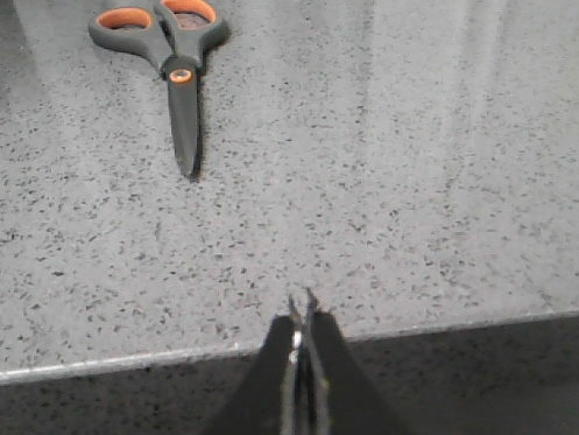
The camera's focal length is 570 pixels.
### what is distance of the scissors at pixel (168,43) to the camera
31.5 centimetres

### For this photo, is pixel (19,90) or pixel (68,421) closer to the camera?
pixel (68,421)

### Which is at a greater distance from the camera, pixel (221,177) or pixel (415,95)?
pixel (415,95)

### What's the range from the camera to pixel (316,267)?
19.1 centimetres

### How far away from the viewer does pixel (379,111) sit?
27.2 centimetres

